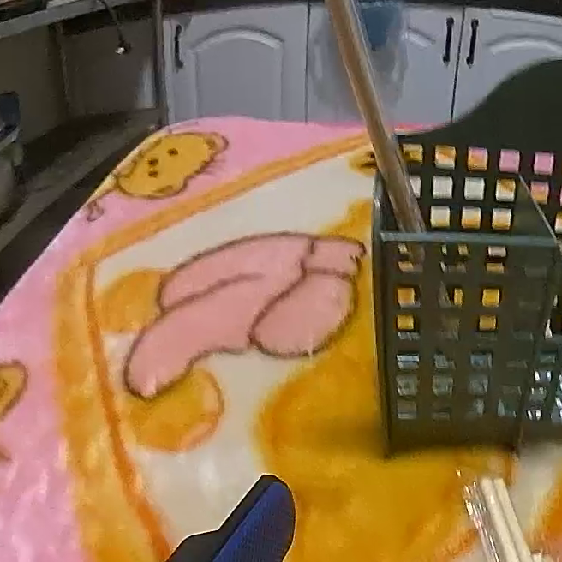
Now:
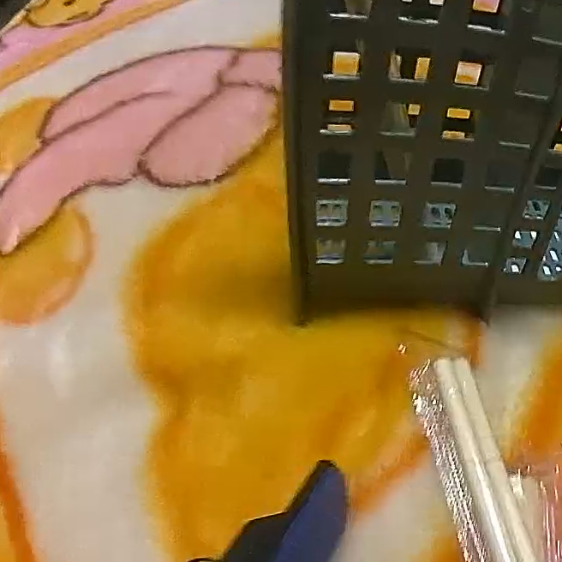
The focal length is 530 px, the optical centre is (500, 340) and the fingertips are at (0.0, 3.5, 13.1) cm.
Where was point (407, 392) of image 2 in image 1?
[462, 501]
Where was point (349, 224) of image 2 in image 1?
[418, 393]
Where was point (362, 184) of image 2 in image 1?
[426, 368]
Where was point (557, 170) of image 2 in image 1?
[553, 350]
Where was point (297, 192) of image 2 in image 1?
[385, 377]
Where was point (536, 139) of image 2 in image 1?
[536, 333]
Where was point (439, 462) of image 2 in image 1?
[485, 546]
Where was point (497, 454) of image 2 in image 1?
[524, 541]
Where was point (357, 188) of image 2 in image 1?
[423, 370]
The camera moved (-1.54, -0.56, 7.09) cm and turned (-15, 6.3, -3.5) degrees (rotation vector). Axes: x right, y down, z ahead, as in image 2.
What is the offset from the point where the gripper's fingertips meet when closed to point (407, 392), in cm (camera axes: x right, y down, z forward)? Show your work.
Match in image 1: (462, 501)
Lens distortion: too large to triangulate
Depth by eye ≈ 15.0 cm
Right of the camera = (x − centre x) × depth ÷ focal length = (407 − 500) × 15.0 ÷ 530 = -2.6 cm
Down from the camera = (y − centre y) × depth ÷ focal length = (392 − 340) × 15.0 ÷ 530 = 1.5 cm
Offset = (right, down, depth) − fingertips = (-2.6, 1.5, 15.0) − (0.0, 3.5, 13.1) = (-2.6, -2.0, 1.9) cm
Between the fingers? no
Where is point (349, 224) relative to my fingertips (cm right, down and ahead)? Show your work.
Match in image 1: (418, 393)
Lens distortion: too large to triangulate
Depth by eye ≈ 13.4 cm
Right of the camera ≈ -4.0 cm
Down from the camera ≈ -3.1 cm
Offset = (right, down, depth) − fingertips = (-4.0, -3.1, 13.4) − (0.0, 3.5, 13.1) = (-4.0, -6.6, 0.3) cm
Between the fingers? no
